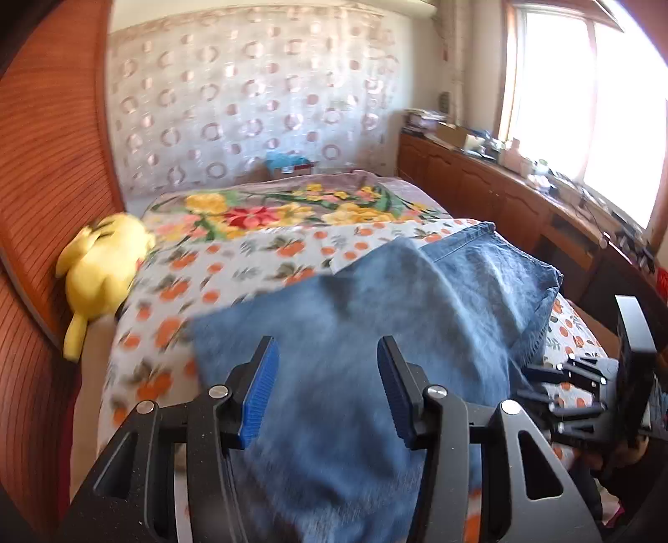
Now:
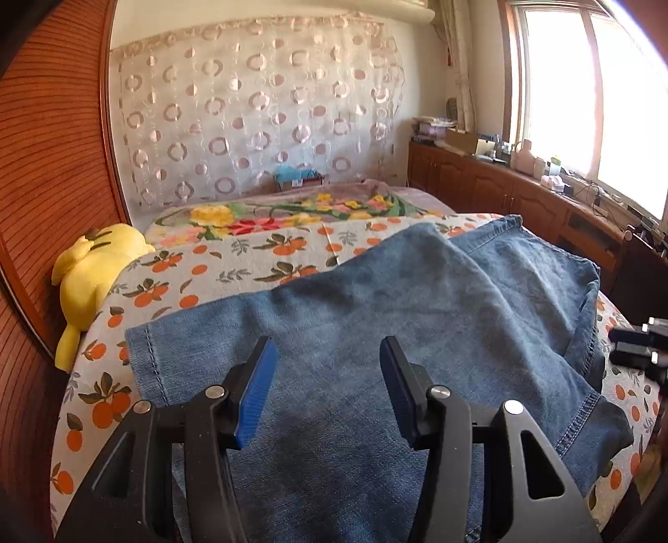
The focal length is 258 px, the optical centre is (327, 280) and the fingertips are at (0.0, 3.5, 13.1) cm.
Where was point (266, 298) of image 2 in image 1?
[275, 298]
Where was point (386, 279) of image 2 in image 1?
[373, 280]
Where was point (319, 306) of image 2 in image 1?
[322, 305]
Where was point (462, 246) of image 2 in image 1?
[435, 252]
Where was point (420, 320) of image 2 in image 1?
[396, 314]
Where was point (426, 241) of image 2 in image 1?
[405, 252]
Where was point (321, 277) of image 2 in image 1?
[320, 280]
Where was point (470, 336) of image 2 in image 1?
[432, 328]
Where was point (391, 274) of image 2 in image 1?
[377, 276]
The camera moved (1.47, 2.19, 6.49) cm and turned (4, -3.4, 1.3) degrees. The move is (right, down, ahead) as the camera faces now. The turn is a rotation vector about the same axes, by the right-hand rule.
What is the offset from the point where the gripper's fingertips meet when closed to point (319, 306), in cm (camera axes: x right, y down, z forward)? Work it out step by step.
Match in image 1: (322, 305)
Lens distortion: small
Corrected for the turn = (322, 305) rotated by (-4, 3.4, -1.3) degrees = (338, 323)
Disparity in x = 338 - 319 = 19 px
Pixels from centre = 338 - 327 = 11 px
Depth = (focal length * move right - pixels from centre * move ahead) / disparity = (258 * 1.47 - 11 * 6.49) / 19 = (379.26 - 71.39) / 19 = 307.87 / 19 = 16.2 cm
Right of the camera = (x - centre x) * depth / focal length = (319 - 327) * 16.2 / 258 = -0.5 cm
Down from the camera = (y - centre y) * depth / focal length = (306 - 280) * 16.2 / 258 = 1.6 cm
From the fingertips = (right, down, depth) - fingertips = (-0.5, 1.6, 16.2) - (0.0, 3.5, 13.1) = (-0.5, -1.9, 3.1) cm
Would closing now pinch that exact spot? no
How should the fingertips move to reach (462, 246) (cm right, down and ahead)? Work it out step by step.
Match in image 1: (435, 252)
Lens distortion: too large to triangulate
Depth ≈ 28.4 cm
Right of the camera ≈ 16.5 cm
Down from the camera ≈ -4.1 cm
From the fingertips = (right, down, depth) - fingertips = (16.5, -4.1, 28.4) - (0.0, 3.5, 13.1) = (16.5, -7.6, 15.3) cm
Would closing now pinch that exact spot? no
